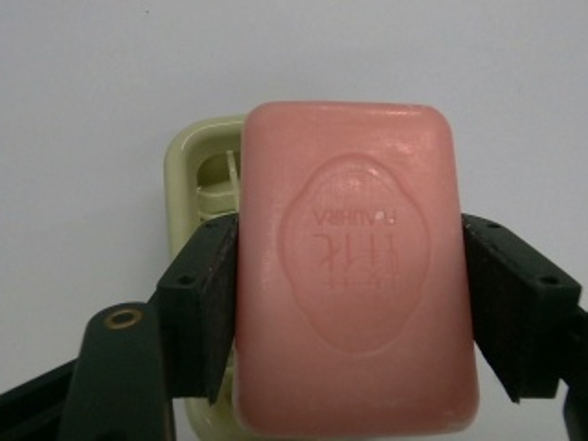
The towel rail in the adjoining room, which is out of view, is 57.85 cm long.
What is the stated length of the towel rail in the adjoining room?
The towel rail is stated to be 57.85 cm long.
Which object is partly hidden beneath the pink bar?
A pale green soap dish
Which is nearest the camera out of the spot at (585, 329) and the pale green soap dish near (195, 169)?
spot at (585, 329)
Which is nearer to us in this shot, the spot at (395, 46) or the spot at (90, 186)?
spot at (90, 186)
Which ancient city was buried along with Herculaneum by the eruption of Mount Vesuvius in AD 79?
The ancient city of Pompeii was buried by that eruption.
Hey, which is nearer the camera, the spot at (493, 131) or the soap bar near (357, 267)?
soap bar near (357, 267)
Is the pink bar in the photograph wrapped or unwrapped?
Unwrapped
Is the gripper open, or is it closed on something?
Closed on the pink bar
